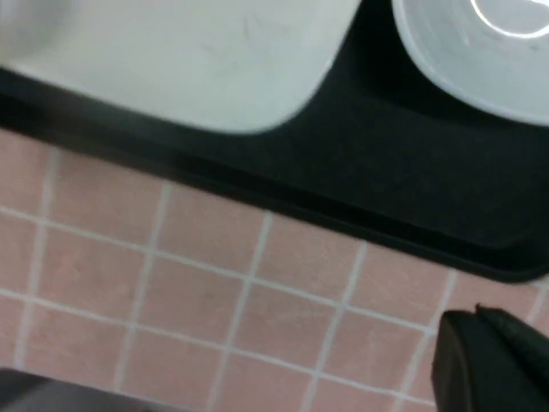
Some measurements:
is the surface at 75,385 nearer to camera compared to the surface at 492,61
no
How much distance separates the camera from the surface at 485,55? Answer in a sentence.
The surface at 485,55 has a depth from the camera of 221 millimeters.
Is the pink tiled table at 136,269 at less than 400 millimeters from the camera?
yes
